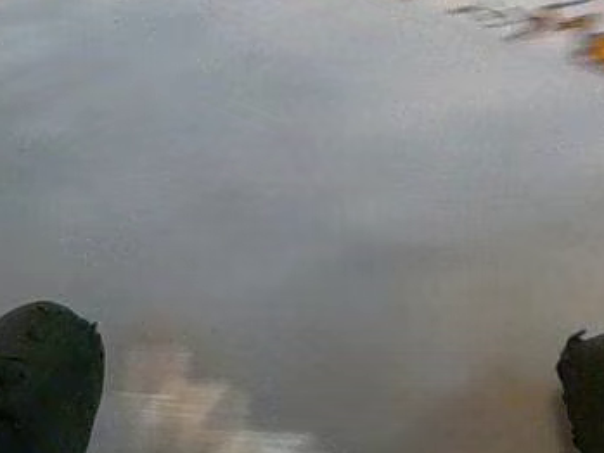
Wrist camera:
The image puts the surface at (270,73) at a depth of 165 millimetres.
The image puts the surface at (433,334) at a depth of 112 millimetres.
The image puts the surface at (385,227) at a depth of 126 millimetres.
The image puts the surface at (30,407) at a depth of 72 millimetres.
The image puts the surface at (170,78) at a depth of 169 millimetres.
